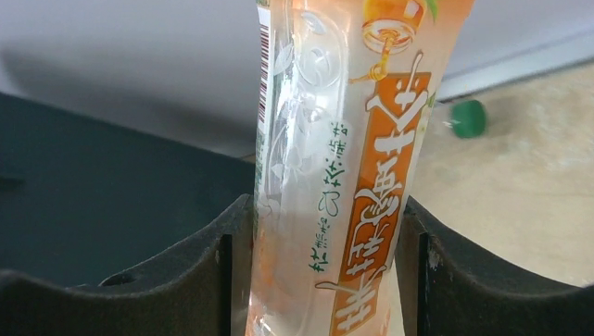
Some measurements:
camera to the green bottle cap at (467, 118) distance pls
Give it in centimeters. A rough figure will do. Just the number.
30
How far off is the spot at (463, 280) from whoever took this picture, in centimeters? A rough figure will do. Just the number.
7
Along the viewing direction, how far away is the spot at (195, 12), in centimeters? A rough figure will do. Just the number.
28
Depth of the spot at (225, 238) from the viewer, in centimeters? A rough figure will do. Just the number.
10
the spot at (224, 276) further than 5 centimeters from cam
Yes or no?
yes
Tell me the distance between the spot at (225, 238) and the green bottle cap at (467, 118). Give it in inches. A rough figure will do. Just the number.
10
